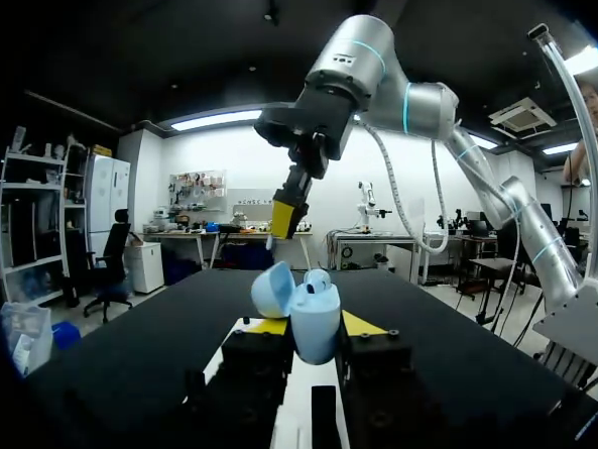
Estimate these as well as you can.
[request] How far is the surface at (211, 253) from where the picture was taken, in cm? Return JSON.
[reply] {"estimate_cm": 306.0}
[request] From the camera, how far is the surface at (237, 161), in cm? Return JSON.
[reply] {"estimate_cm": 321.5}
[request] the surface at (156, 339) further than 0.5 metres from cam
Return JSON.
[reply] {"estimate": false}
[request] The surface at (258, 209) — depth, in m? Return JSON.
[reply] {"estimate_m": 3.144}
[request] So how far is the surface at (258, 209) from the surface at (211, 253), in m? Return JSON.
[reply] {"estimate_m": 1.005}
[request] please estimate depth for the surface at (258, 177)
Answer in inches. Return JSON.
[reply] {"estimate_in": 125.7}
